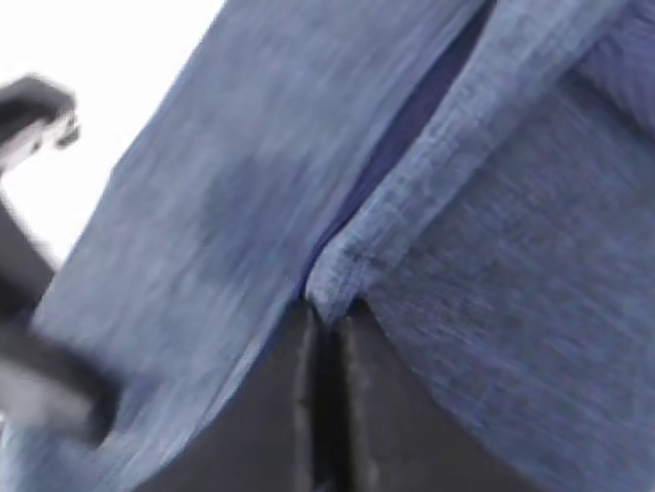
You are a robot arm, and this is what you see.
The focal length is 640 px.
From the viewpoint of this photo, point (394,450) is 7.4 centimetres away.
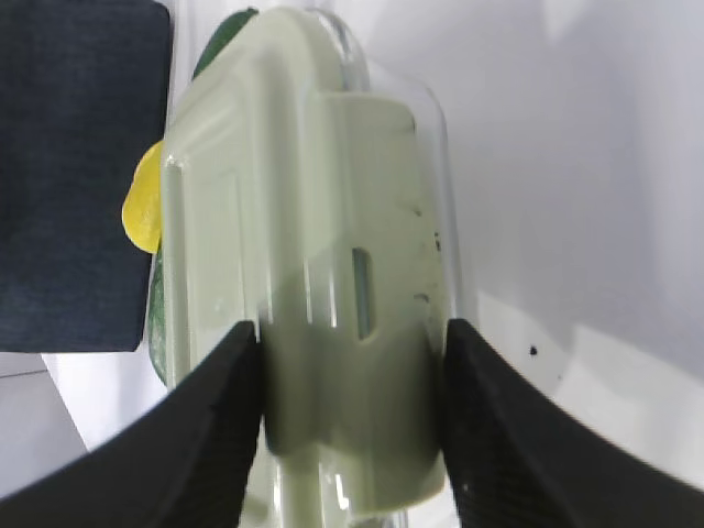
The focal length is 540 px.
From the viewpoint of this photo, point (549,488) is 6.2 centimetres away.
